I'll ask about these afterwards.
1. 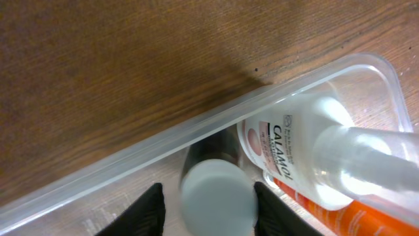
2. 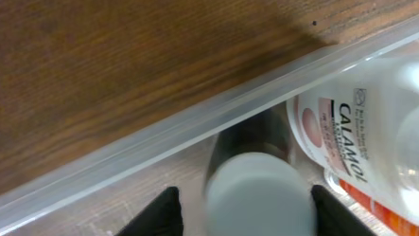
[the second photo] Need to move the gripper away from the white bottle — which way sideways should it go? left
